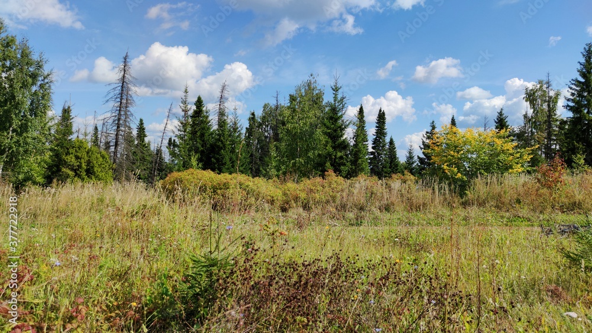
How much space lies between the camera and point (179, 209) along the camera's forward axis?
6.10 metres

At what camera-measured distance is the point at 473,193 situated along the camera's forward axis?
10.6 metres

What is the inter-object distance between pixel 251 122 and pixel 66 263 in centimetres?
3508

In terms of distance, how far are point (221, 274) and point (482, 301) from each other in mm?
2502

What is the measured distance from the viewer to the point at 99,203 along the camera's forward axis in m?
7.68

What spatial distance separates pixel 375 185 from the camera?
11.7 metres

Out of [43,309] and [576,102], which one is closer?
[43,309]

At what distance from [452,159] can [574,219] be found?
757 centimetres

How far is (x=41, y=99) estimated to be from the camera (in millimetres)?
22734

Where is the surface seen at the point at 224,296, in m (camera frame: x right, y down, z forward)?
(-0.50, 0.91, 2.25)

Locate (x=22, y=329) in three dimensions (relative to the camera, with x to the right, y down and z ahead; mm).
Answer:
(-1693, 1011, 1983)

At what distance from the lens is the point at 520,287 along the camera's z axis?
3.38 meters

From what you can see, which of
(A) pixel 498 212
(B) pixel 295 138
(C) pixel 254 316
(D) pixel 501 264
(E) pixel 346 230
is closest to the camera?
(C) pixel 254 316

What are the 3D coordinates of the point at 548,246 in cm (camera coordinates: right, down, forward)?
(391, 124, 496)

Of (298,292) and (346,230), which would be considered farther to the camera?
(346,230)

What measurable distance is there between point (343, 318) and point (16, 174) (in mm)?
25418

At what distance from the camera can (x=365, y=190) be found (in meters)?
11.2

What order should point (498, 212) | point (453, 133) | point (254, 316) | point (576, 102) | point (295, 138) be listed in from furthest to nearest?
point (576, 102)
point (295, 138)
point (453, 133)
point (498, 212)
point (254, 316)

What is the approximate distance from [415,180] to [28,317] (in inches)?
520

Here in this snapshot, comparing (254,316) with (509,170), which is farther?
(509,170)

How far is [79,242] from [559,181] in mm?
12133

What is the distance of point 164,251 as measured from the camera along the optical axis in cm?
405

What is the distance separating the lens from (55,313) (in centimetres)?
237
